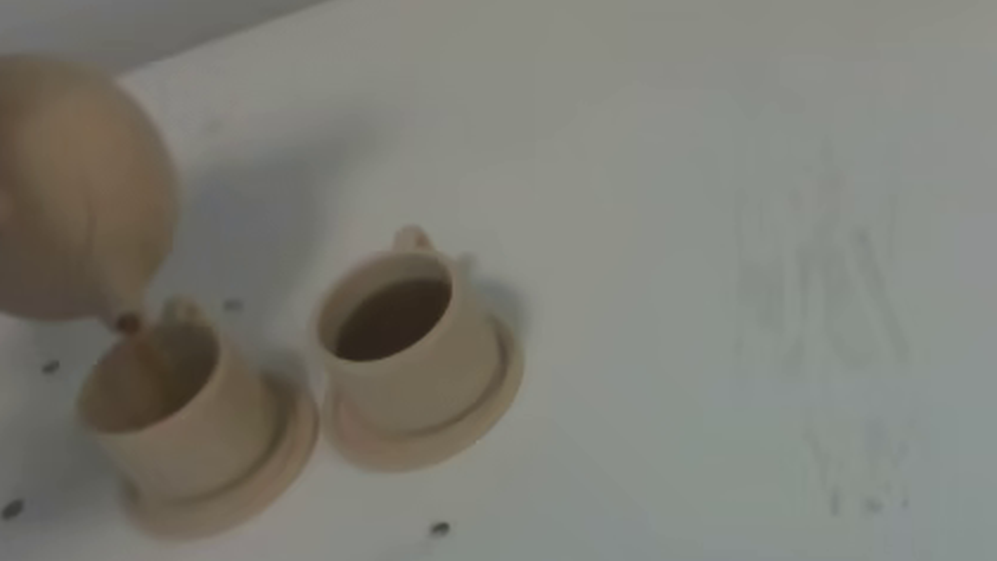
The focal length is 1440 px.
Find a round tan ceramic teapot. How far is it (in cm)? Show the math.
Position in the image: (58, 164)
Edge pixels: (61, 62), (61, 318)
Apparent size = 318 - 62 = 256 px
True size: about 8.0 cm
Depth = focal length * true size / apparent size = 1440 * 8.0 / 256 = 45.0 cm
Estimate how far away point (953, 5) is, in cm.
65.9
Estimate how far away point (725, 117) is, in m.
0.64
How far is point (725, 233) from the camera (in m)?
0.60
